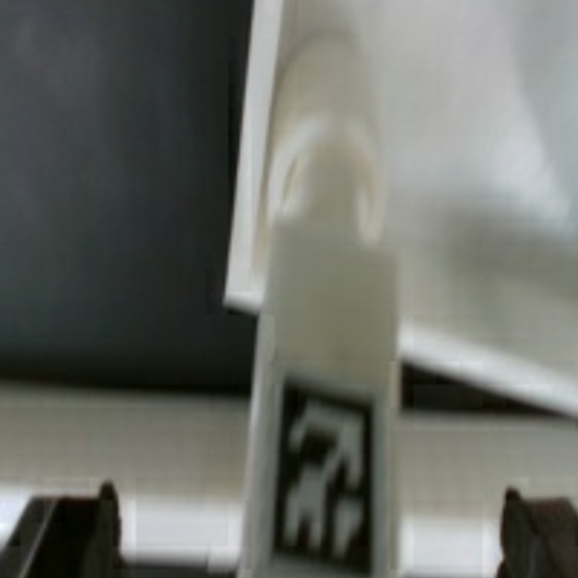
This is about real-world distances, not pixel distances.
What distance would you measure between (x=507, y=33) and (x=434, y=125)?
0.022m

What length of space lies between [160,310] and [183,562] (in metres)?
0.095

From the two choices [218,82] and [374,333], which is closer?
[374,333]

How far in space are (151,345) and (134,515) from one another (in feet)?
0.125

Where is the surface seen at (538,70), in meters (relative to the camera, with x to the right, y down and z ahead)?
(0.068, -0.033, 0.126)

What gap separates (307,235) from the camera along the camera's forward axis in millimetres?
98

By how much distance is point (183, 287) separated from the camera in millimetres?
174

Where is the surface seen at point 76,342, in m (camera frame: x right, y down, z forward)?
(-0.087, 0.012, 0.187)

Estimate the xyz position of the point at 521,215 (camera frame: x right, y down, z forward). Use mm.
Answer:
(72, -13, 143)

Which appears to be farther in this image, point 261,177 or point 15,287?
point 15,287

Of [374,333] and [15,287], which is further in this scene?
[15,287]

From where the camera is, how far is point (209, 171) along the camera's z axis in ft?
0.508

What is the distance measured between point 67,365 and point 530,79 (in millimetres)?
179

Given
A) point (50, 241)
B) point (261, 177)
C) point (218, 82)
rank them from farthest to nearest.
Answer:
point (50, 241) > point (218, 82) > point (261, 177)

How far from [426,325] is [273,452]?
0.067 metres

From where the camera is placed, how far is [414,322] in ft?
0.443

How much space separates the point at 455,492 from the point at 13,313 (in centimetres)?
17.8

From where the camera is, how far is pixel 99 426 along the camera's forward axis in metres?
0.185

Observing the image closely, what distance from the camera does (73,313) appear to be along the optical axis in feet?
0.594

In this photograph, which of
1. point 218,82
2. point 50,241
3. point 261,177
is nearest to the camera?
point 261,177

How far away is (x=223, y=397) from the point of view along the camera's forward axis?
0.193m

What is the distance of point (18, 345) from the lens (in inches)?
7.44

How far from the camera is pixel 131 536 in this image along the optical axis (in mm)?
182
